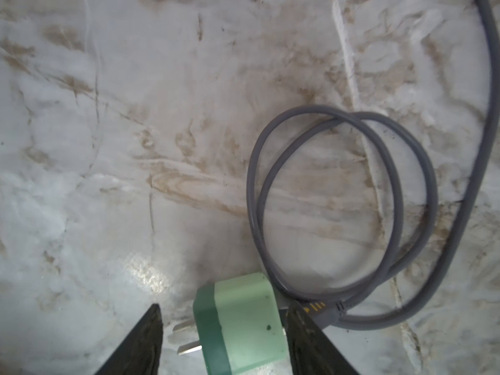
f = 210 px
(1) Advance the TCP 0.02 m along its approach direction: would it remain short of the green charger block?
Solution: no
(2) how much do i slide the jaws over and up or down so they're lined up on the green charger block
Give it in m. Positive means right and up.
Solution: (0.006, -0.010)
